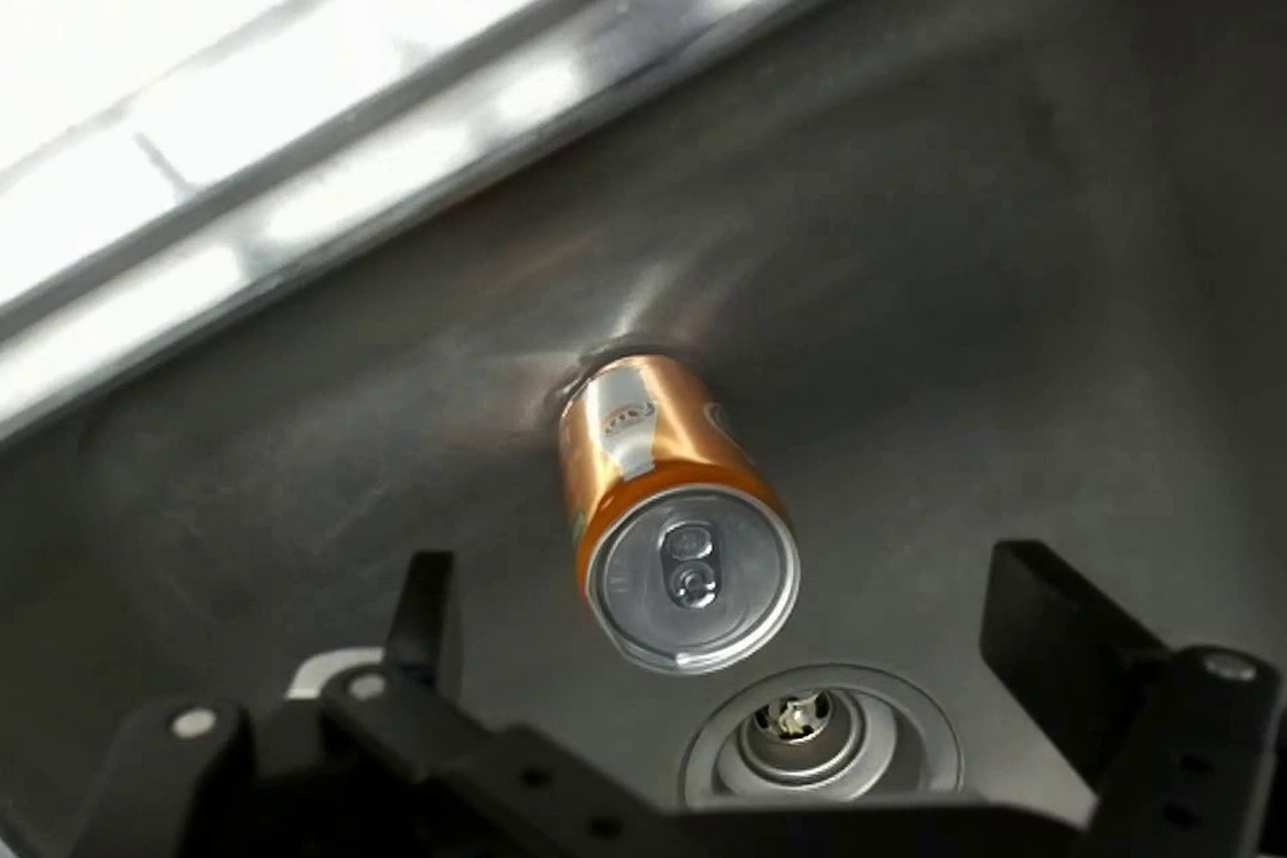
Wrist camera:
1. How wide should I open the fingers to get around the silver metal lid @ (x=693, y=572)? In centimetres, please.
It measures about 5.4 centimetres.
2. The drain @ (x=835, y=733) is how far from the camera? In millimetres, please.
Looks like 426 millimetres.
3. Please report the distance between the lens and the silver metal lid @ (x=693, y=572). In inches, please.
The depth is 10.0 inches.
